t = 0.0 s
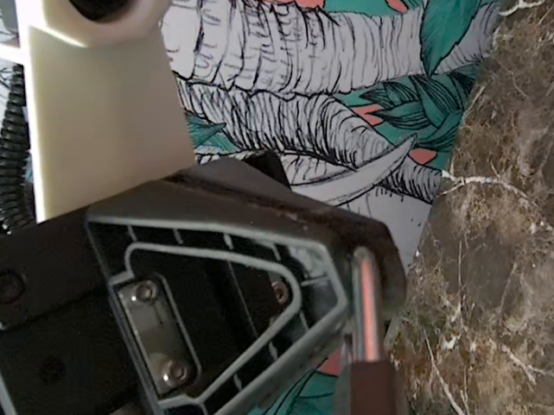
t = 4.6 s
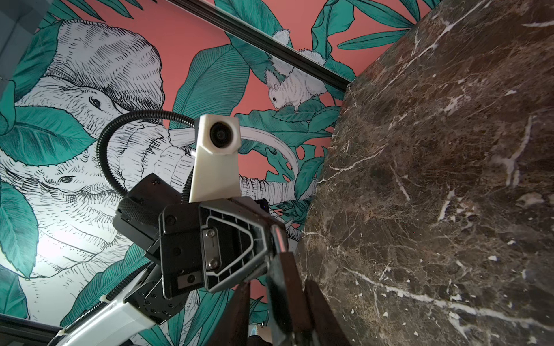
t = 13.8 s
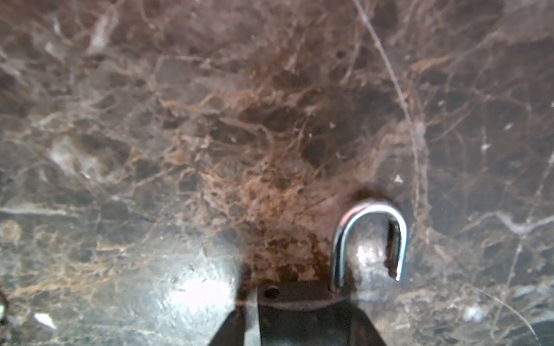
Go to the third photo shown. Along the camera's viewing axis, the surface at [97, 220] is 3.5 inches out.
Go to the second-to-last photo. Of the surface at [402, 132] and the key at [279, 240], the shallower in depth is the key at [279, 240].
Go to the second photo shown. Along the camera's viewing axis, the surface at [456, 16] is 13.1 inches out.
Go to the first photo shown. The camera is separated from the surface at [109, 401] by 6.7 inches.
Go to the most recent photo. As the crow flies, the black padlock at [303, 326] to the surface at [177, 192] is 2.3 inches.
